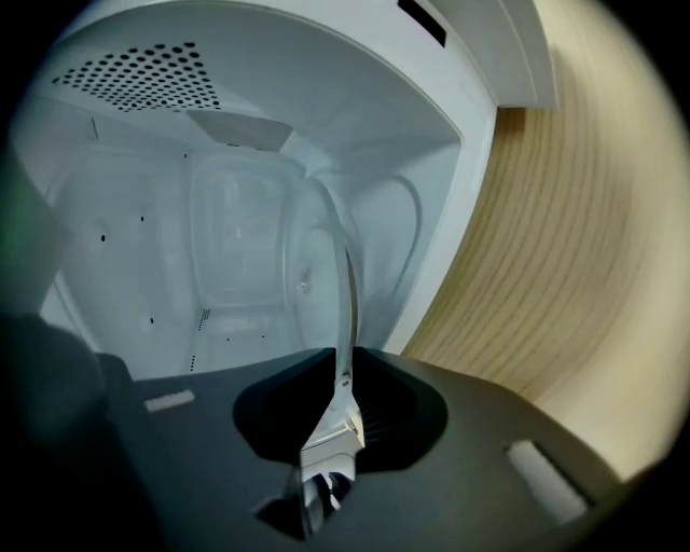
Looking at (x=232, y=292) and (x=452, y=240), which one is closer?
(x=452, y=240)

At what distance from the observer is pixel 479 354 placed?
7.3cm

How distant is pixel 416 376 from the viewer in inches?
2.52

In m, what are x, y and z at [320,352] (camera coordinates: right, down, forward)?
(-0.015, 0.050, 0.093)

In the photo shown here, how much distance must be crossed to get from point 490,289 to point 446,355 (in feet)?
0.168

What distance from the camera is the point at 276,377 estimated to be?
2.40 inches

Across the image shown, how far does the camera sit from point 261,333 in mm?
269

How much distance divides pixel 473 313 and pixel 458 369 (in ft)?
0.129

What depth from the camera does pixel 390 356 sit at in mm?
88

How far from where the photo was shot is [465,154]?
4.6cm

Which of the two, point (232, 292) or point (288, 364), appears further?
point (232, 292)

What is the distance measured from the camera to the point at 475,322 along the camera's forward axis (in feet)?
0.250

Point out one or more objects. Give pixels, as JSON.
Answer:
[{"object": "glass turntable plate", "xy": [344, 274]}]

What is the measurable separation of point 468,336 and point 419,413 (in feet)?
0.198

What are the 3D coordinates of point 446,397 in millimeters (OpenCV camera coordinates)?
(40, 49, 48)

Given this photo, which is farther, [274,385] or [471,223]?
[471,223]

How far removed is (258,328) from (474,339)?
0.314 meters

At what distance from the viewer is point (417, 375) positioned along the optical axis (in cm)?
6.5
